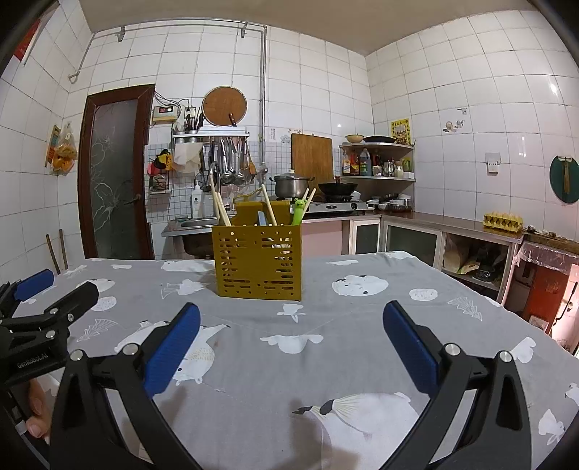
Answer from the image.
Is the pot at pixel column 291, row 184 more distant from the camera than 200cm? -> no
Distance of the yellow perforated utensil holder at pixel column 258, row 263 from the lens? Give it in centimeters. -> 36.7cm
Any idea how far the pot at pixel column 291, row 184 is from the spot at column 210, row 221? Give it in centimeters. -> 59.2cm
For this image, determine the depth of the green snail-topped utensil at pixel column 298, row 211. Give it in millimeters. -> 408mm
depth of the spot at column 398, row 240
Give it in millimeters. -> 1526mm
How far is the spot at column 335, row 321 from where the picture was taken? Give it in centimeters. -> 29.9cm
